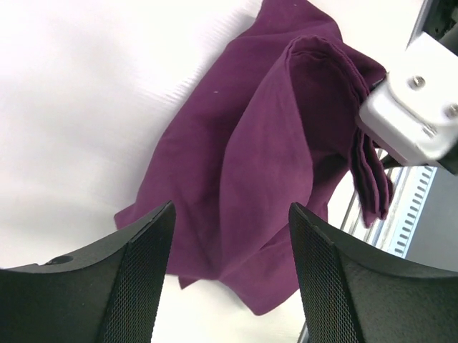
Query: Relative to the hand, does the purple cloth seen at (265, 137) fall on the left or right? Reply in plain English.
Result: To line up with the purple cloth seen at (265, 137), the gripper must shift right.
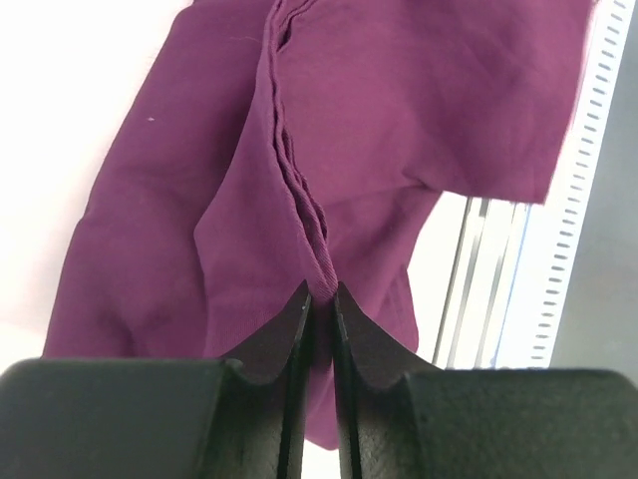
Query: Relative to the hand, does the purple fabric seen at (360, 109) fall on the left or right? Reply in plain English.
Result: To line up with the purple fabric seen at (360, 109), the gripper must shift right.
